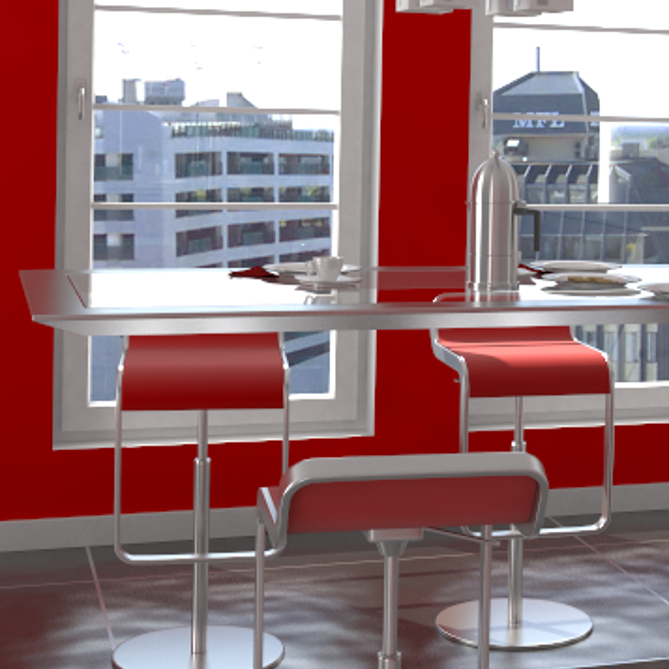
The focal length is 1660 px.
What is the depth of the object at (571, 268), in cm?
386.0
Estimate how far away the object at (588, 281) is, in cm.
356.2
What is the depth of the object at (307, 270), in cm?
364.0
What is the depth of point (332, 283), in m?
3.429
